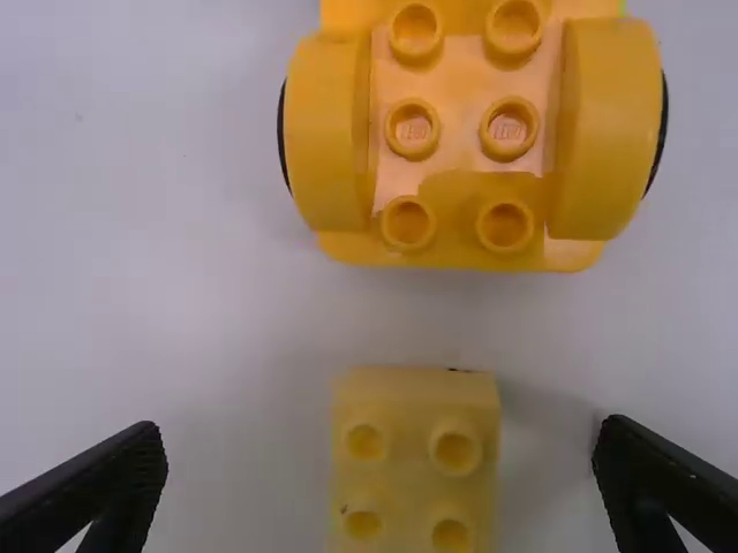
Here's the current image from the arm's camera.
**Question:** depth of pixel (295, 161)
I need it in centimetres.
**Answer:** roughly 7.2 centimetres

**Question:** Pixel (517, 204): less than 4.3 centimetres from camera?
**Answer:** no

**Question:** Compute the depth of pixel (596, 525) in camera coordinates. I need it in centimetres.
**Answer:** roughly 10.1 centimetres

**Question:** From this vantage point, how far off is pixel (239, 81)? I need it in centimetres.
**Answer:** roughly 10.3 centimetres

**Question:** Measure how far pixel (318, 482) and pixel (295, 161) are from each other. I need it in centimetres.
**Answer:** roughly 7.9 centimetres

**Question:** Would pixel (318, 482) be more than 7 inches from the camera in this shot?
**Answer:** no

